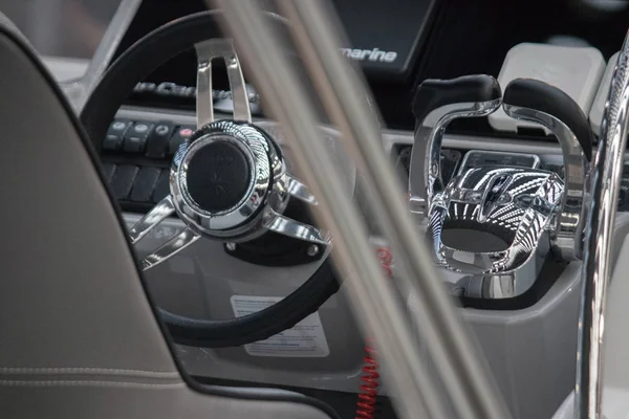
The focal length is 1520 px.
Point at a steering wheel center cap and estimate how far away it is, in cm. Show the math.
Position in the image: (228, 180)
Edges: (211, 238), (244, 123)
Size in the image = sqrt((244 - 211)^2 + (238 - 123)^2) = 120 px
Actual size ≈ 12.7 cm
Depth = focal length * actual size / size in the image = 1520 * 12.7 / 120 = 160.9 cm
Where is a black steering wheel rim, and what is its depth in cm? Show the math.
Position in the image: (96, 133)
Edges: (137, 42), (263, 337)
Size in the image = sqrt((263 - 137)^2 + (337 - 42)^2) = 321 px
Actual size ≈ 34.3 cm
Depth = focal length * actual size / size in the image = 1520 * 34.3 / 321 = 162.4 cm
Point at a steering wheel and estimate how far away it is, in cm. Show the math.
Position in the image: (216, 177)
Edges: (159, 29), (273, 334)
Size in the image = sqrt((273 - 159)^2 + (334 - 29)^2) = 326 px
Actual size ≈ 34.6 cm
Depth = focal length * actual size / size in the image = 1520 * 34.6 / 326 = 161.3 cm
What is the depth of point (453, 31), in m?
1.968
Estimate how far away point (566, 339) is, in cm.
163.0
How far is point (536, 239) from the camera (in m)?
1.561
